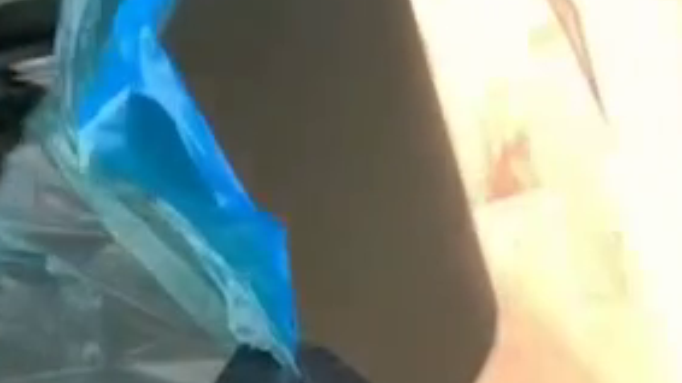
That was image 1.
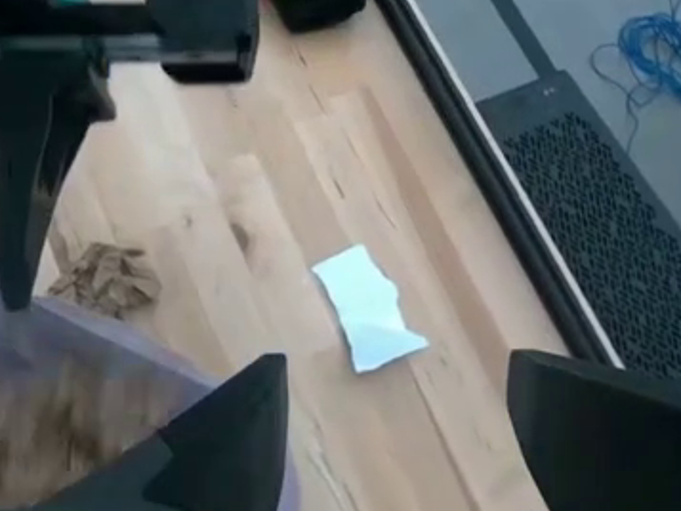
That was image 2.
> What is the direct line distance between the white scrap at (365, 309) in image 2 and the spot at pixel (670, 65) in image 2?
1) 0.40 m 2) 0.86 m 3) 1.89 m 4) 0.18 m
3
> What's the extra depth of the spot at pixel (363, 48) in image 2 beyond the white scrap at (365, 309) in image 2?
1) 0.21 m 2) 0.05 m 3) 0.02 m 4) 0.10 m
4
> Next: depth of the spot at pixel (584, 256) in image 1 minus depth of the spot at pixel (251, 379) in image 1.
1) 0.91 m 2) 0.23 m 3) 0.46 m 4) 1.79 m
2
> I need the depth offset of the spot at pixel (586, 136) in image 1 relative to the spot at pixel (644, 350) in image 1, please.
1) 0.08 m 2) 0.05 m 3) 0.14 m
2
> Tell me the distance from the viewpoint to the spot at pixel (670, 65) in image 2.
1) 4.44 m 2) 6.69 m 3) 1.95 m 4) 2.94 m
3
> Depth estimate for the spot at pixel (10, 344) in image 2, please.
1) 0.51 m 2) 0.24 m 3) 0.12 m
2
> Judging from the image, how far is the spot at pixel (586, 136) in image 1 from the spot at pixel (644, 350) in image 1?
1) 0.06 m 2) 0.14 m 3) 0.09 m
3
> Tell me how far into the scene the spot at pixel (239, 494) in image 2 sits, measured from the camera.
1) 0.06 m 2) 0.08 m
2
